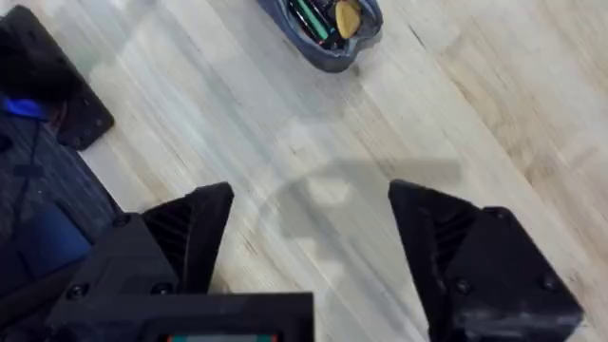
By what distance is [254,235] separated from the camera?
1.528ft

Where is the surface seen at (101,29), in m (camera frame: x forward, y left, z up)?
(0.464, 0.277, 0.183)

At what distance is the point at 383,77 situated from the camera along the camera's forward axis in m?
0.438

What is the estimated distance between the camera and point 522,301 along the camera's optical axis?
0.102m

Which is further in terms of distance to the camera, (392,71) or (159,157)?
(159,157)

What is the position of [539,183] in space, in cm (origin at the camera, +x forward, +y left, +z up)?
(43.1, -28.7, -2.2)

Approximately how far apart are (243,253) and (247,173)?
10.8cm

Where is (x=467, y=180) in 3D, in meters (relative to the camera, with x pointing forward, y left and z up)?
(0.438, -0.201, -0.018)

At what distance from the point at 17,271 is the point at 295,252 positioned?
1.560 meters

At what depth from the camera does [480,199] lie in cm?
43.9

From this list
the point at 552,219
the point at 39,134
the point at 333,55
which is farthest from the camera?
the point at 39,134

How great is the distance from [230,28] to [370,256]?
1.144 feet

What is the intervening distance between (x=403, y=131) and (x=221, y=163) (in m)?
0.240

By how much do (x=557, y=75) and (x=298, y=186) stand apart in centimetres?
34.5

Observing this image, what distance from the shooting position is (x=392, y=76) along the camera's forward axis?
1.435 feet

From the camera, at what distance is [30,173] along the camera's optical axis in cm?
143.2

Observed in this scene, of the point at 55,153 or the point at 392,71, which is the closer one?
the point at 392,71

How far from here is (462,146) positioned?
43.6cm

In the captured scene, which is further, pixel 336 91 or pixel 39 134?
pixel 39 134

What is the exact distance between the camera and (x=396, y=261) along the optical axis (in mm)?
452

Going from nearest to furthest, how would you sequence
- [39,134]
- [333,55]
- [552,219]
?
[333,55] → [552,219] → [39,134]

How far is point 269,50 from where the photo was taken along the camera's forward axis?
1.471ft
